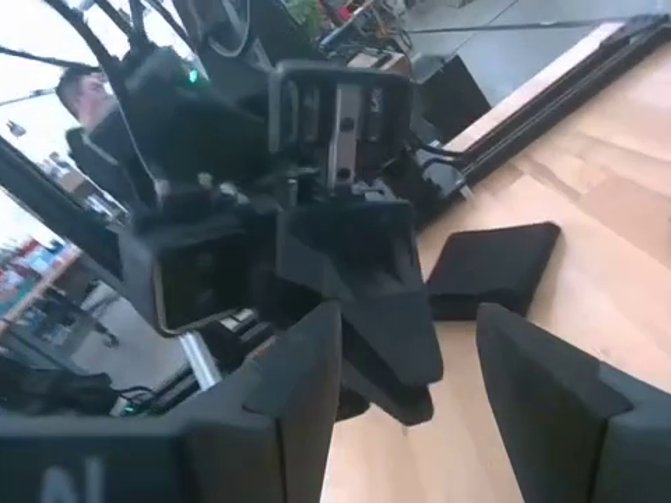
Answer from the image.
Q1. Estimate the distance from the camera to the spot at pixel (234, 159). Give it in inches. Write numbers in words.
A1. Nine inches

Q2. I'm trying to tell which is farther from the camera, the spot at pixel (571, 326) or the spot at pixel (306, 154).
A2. The spot at pixel (571, 326)

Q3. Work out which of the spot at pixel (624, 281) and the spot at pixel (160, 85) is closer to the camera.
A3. The spot at pixel (160, 85)

